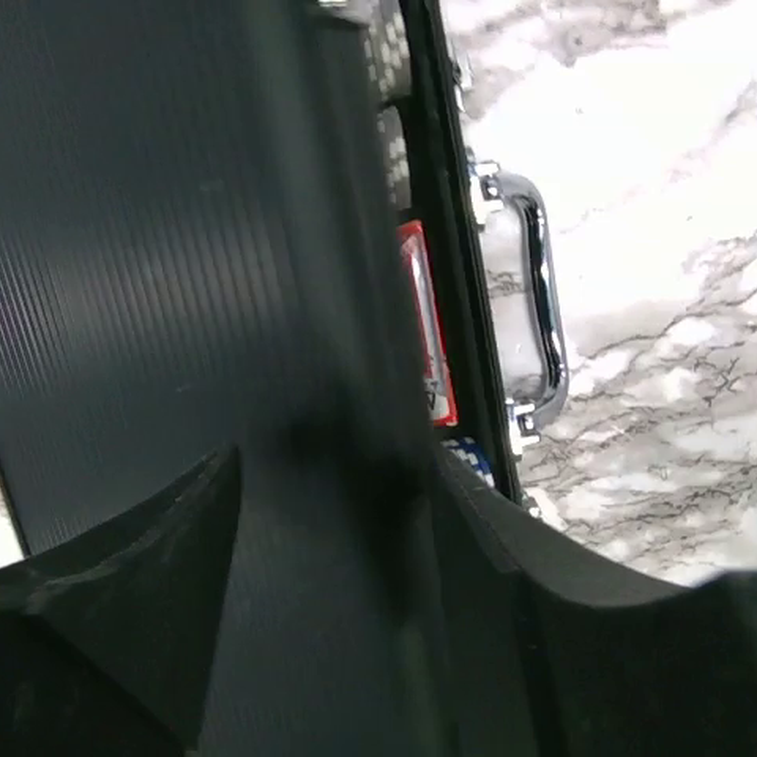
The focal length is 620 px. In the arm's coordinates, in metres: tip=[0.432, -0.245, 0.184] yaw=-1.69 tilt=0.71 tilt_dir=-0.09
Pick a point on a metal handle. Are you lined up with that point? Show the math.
Metal handle: pixel (535, 292)
Where the gripper would land if lowered vertically: (335, 463)
Error right in the image ≈ 0.084 m
Error up in the image ≈ 0.039 m
Image right, in the arm's axes = (cos(yaw), sin(yaw)) = (cos(-1.69), sin(-1.69)) = (-0.119, -0.993)
Image up, in the arm's axes = (-sin(yaw), cos(yaw)) = (0.993, -0.119)
Move = error right · image right + error up · image up = 0.084 · (-0.119, -0.993) + 0.039 · (0.993, -0.119) = (0.029, -0.088) m
Goal = tip + move = (0.432, -0.245) + (0.029, -0.088) = (0.461, -0.333) m
Distance to move = √(0.029² + (-0.088)²) = 0.093 m
Lined up (within 0.02 m)? 0.093 ≥ 0.02, so no
